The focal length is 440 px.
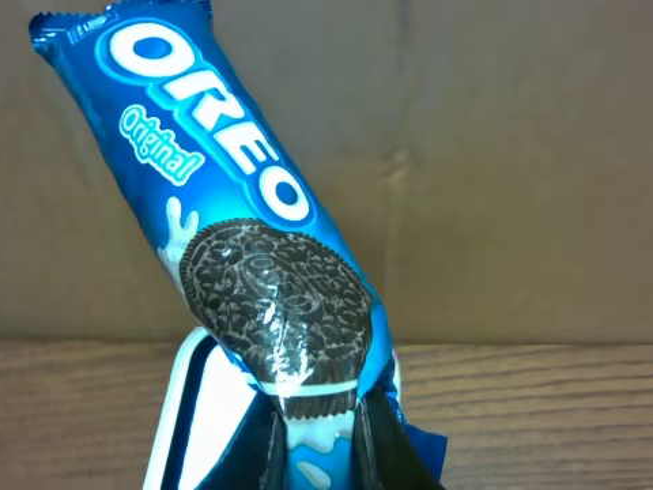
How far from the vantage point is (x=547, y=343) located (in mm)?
274

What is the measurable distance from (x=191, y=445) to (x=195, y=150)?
110 mm

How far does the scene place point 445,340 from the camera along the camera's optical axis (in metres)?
0.279

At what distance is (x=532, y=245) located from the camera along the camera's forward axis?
0.241 metres

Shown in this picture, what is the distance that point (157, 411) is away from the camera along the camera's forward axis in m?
0.248

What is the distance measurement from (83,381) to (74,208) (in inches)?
4.35

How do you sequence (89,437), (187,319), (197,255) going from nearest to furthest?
(197,255), (89,437), (187,319)

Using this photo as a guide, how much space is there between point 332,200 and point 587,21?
0.126 metres

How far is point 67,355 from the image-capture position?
27.7 centimetres

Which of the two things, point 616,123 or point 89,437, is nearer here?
point 616,123

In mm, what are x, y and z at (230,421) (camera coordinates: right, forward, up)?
(-36, 162, -65)

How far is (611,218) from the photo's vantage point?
0.229 metres

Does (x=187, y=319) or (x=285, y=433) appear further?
(x=187, y=319)

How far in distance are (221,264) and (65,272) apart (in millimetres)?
204

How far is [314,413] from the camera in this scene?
2.97 inches

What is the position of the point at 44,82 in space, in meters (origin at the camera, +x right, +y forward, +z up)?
(-0.117, 0.178, 0.067)

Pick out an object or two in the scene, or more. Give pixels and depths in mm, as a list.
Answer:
- brown cardboard backdrop [540, 164]: 207 mm

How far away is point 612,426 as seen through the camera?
9.27 inches
